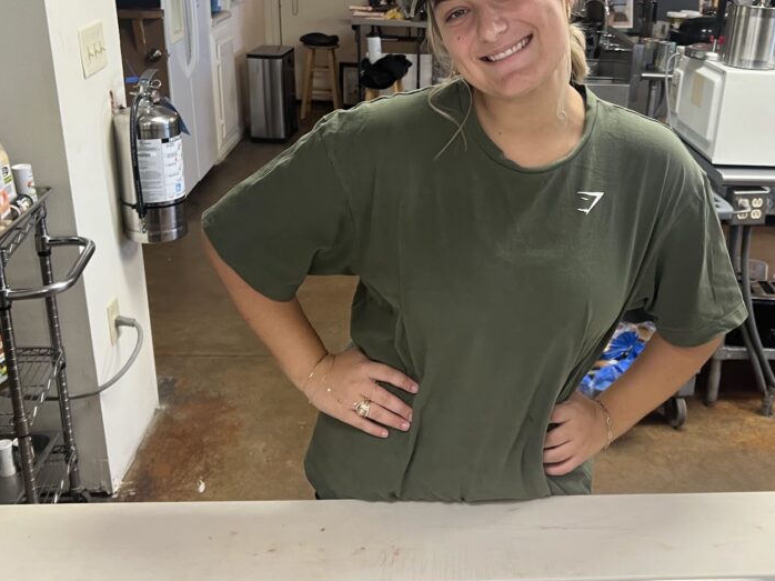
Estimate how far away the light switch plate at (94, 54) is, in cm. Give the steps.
Opposite edges: (89, 24), (96, 74)
True span ≈ 13.2 cm
Apparent span = √((96 - 89)² + (74 - 24)²) = 50 px
Focal length ≈ 820 px
Distance = focal length × true span / apparent span = 820 × 13.2 / 50 = 216.5 cm
